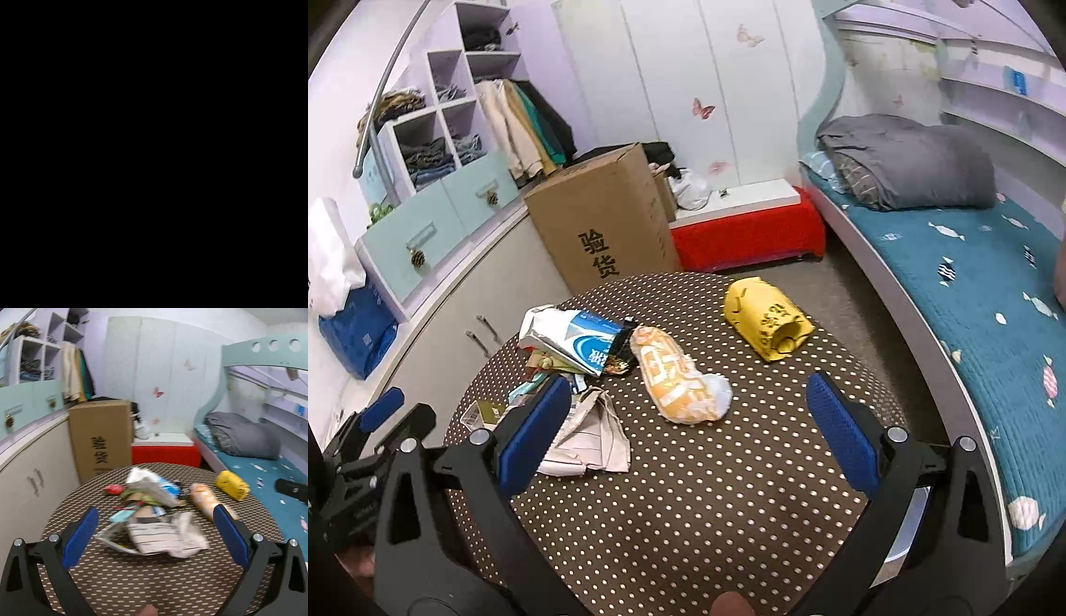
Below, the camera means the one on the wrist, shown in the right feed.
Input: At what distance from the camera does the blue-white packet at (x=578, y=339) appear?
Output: It's roughly 323 millimeters from the lens.
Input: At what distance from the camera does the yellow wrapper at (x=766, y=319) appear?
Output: It's roughly 277 millimeters from the lens.
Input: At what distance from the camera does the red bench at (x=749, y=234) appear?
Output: It's roughly 1425 millimeters from the lens.
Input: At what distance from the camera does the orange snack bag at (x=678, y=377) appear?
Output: It's roughly 264 millimeters from the lens.
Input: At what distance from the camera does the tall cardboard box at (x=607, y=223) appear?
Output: It's roughly 1038 millimeters from the lens.
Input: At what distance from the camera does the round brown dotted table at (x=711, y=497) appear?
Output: It's roughly 196 millimeters from the lens.
